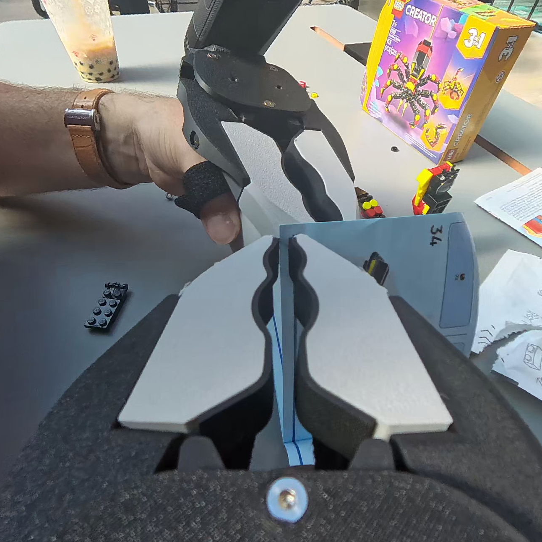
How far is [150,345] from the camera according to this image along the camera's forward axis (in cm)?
8.0

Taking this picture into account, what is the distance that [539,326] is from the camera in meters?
0.243

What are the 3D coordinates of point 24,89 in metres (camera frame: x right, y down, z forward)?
(-0.177, -0.132, 0.251)

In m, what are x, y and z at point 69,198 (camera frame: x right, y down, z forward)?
(-0.194, -0.072, 0.336)

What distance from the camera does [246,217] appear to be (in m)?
0.163

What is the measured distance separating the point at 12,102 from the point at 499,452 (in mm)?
327

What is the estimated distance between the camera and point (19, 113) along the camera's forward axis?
244 mm

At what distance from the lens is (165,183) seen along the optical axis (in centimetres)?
23.2

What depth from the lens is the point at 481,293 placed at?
10.61 inches

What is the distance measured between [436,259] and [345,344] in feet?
0.312

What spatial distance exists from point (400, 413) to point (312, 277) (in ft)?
0.152

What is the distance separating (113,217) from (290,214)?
23.0 centimetres

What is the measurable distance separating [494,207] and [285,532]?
1.236 feet

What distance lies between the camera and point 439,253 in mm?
151

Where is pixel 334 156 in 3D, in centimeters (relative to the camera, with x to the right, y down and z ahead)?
(3.8, -6.7, 19.3)

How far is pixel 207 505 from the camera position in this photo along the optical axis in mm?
50

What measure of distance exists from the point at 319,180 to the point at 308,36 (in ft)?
2.152

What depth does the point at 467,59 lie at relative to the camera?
0.314 metres
